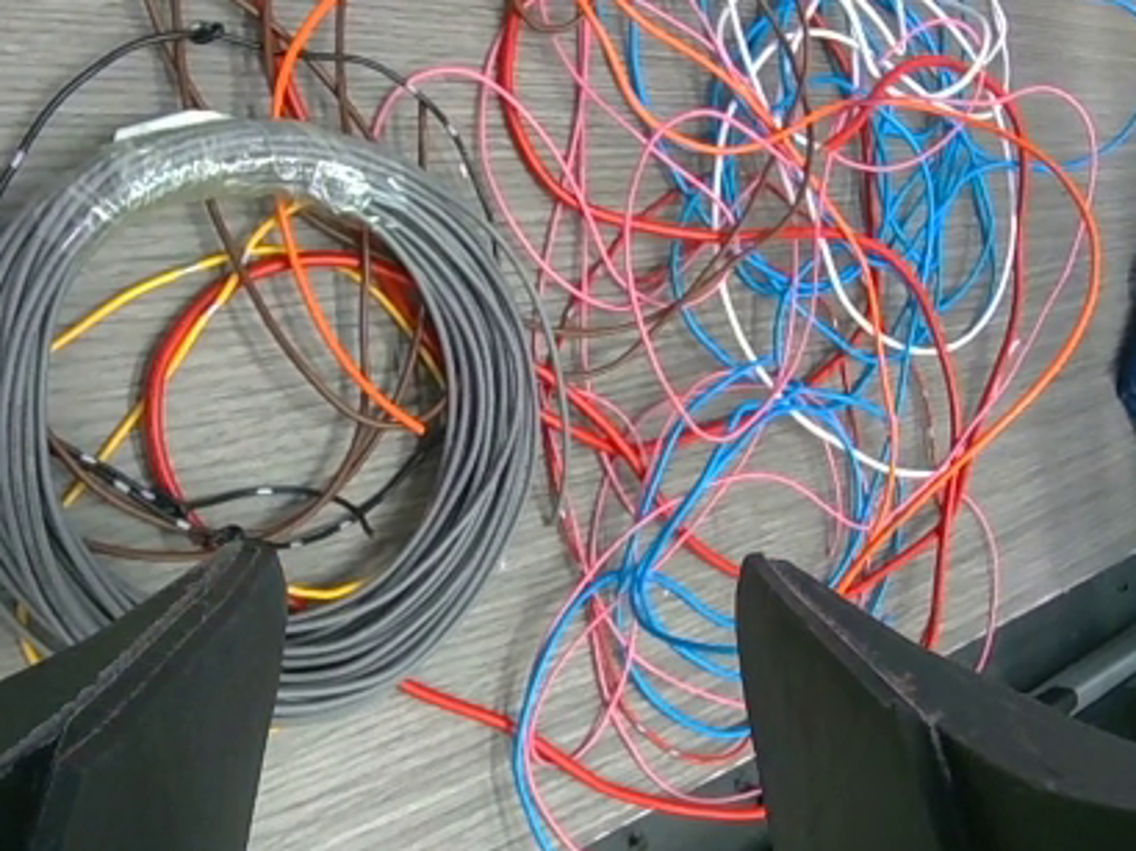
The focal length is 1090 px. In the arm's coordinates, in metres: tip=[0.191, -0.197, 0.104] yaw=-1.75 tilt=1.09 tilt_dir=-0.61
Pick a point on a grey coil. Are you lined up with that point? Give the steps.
Grey coil: at (15, 536)
Where the gripper would land if lowered vertically: (230, 555)
Offset right in the picture: about -0.045 m
Offset up in the picture: about 0.005 m
Picture right, in the arm's axes = (cos(yaw), sin(yaw)) = (cos(-1.75), sin(-1.75)) = (-0.178, -0.984)
Picture up, in the arm's axes = (-sin(yaw), cos(yaw)) = (0.984, -0.178)
Move = offset right * picture right + offset up * picture up = -0.045 * (-0.178, -0.984) + 0.005 * (0.984, -0.178) = (0.013, 0.043) m
Goal = tip + move = (0.191, -0.197) + (0.013, 0.043) = (0.204, -0.154) m
Distance to move = sqrt(0.013^2 + 0.043^2) = 0.045 m
Lined up (within 0.02 m)? 0.045 >= 0.02, so no
